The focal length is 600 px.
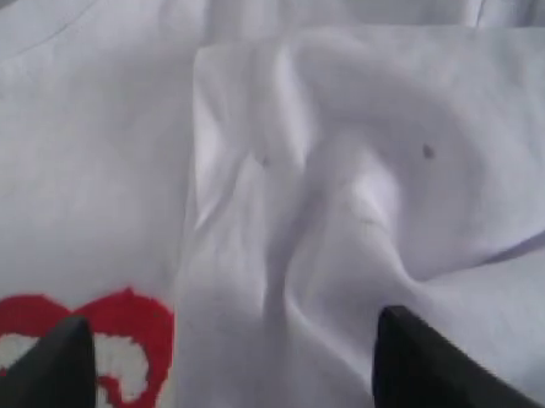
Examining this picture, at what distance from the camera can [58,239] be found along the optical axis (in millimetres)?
187

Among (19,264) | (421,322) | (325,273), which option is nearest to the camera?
(421,322)

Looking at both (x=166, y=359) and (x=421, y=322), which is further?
(x=166, y=359)

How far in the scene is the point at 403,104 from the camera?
165 millimetres

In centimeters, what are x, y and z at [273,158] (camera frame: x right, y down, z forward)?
(0.0, -1.3, 17.7)

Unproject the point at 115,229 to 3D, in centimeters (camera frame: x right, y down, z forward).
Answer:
(-4.8, 0.8, 18.2)

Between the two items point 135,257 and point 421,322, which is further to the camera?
point 135,257

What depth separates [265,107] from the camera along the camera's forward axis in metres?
0.180

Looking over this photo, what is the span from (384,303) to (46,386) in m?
0.083

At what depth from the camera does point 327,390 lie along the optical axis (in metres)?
0.142

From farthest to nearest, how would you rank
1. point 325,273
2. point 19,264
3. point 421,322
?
point 19,264
point 325,273
point 421,322

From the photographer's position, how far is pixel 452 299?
0.145 metres

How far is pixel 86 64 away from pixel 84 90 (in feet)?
0.035

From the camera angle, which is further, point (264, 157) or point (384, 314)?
point (264, 157)

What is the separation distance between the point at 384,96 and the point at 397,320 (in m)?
0.075

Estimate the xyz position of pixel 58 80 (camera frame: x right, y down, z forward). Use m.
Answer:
(-0.077, -0.044, 0.212)

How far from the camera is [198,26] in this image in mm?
210

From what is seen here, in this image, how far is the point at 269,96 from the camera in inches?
7.09

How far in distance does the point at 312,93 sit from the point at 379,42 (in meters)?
0.023

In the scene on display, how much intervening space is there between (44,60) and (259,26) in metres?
0.080

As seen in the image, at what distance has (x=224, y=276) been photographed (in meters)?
0.162

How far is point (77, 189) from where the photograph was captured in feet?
0.630

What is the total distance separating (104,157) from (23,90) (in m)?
0.048
